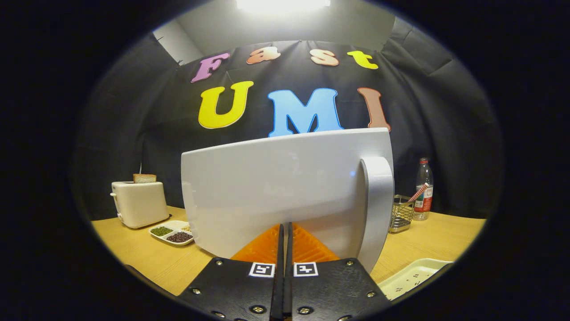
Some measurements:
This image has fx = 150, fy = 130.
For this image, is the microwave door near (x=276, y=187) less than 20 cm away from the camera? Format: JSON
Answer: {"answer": true}
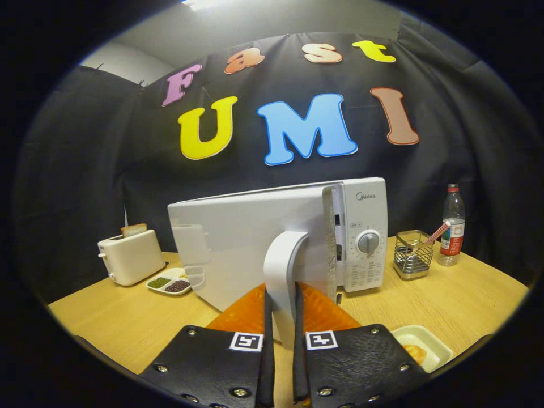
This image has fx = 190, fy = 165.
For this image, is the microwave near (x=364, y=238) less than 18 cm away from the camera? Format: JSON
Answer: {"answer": false}
